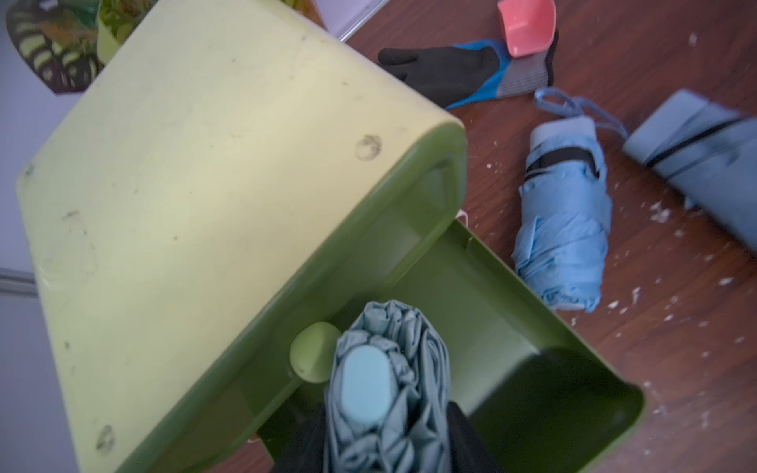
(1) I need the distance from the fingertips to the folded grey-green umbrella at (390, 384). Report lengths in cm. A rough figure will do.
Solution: around 3 centimetres
